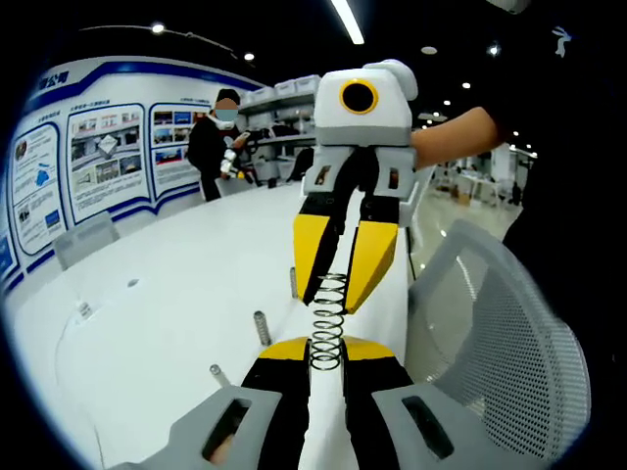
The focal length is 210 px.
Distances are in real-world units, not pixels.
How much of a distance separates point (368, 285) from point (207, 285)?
0.398 metres

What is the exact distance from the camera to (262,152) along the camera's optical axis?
2.657 m

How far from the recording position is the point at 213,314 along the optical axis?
0.307m

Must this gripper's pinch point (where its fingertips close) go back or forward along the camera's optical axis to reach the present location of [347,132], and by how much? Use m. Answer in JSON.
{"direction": "forward", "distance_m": 0.031}

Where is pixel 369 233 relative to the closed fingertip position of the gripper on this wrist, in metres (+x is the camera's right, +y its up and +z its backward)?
(0.022, 0.062, 0.011)

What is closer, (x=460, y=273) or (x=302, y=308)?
(x=460, y=273)

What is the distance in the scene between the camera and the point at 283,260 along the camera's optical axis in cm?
48.6

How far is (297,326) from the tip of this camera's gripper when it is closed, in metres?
0.195

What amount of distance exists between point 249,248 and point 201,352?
354 mm

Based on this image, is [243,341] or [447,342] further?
[243,341]

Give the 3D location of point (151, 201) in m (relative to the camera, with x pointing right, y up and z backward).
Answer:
(-1.841, 0.429, -1.689)

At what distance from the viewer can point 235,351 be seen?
242 millimetres

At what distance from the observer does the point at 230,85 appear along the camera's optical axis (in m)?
2.299

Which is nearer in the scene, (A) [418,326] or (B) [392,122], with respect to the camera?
(B) [392,122]

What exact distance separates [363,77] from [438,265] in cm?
31.4

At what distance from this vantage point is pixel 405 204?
4.55 inches

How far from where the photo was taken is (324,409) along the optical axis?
0.557 feet

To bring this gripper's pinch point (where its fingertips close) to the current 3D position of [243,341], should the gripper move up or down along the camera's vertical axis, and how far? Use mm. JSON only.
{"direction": "down", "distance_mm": 87}

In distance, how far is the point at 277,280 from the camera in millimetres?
410

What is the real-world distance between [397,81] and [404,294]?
0.338 meters

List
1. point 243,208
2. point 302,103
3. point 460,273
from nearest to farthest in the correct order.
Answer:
point 460,273, point 243,208, point 302,103

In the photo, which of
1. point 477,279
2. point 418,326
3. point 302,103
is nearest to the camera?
point 477,279

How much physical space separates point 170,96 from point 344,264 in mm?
2690

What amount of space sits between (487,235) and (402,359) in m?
0.211

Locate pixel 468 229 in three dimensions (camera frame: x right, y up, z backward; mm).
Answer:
(236, 17, -268)

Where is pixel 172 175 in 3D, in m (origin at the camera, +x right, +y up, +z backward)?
(-1.717, 0.757, -1.899)

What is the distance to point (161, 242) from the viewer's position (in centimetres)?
61.5
